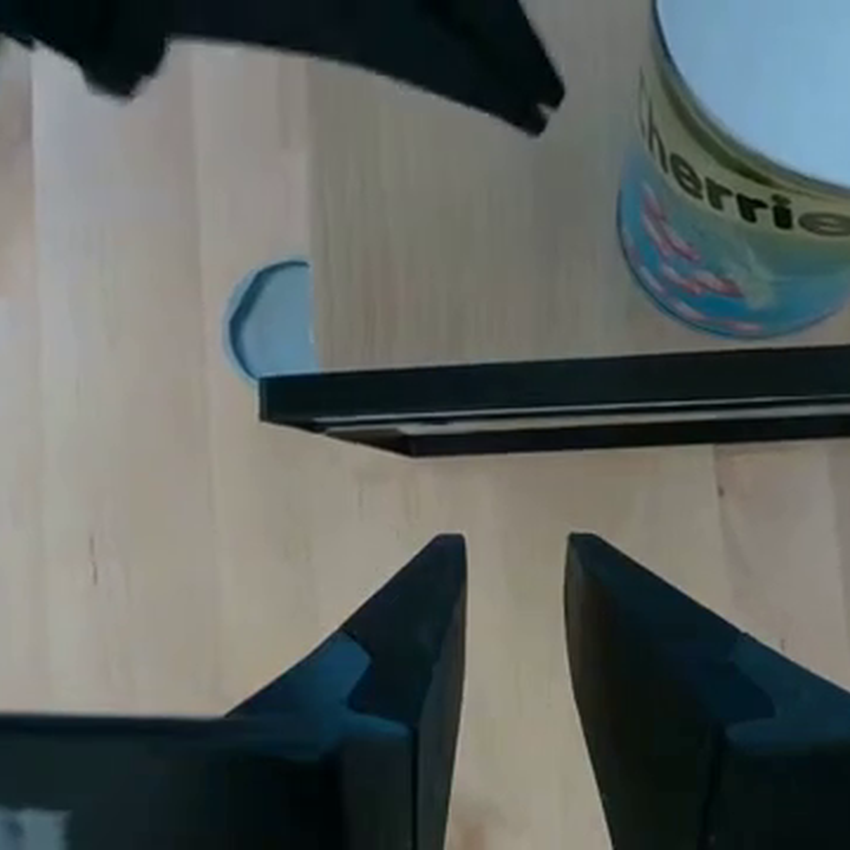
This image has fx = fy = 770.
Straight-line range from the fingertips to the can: 81 millimeters.
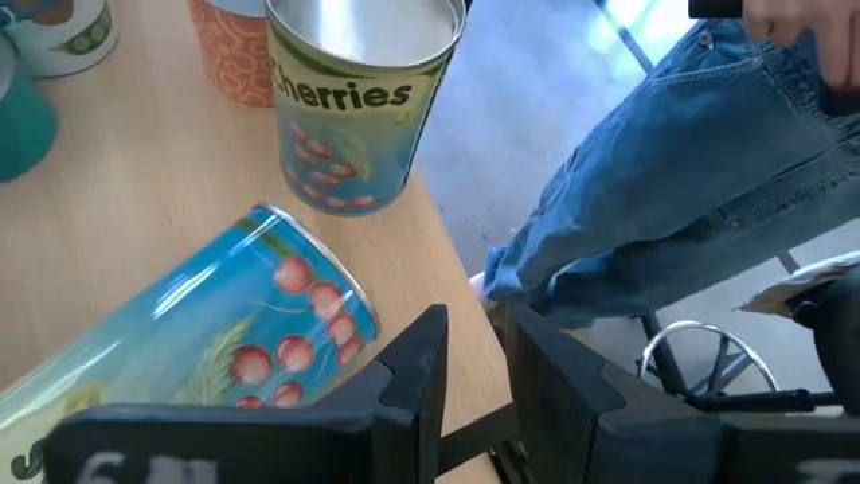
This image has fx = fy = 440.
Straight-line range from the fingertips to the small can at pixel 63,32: 226 millimeters.
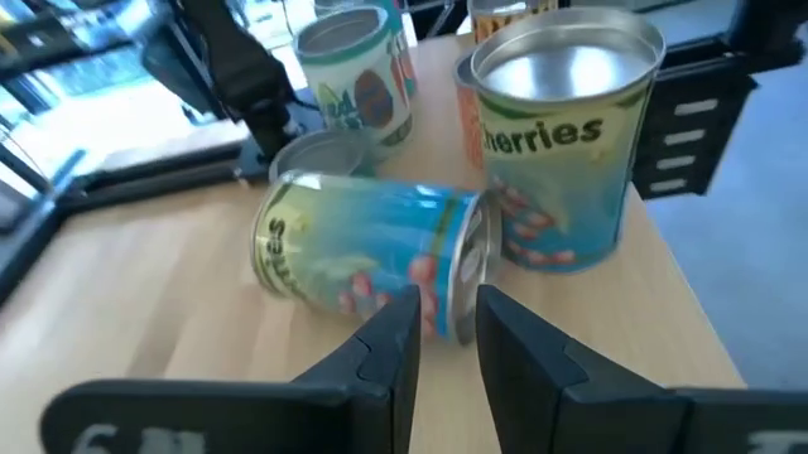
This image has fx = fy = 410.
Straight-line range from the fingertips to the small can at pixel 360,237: 67 millimeters.
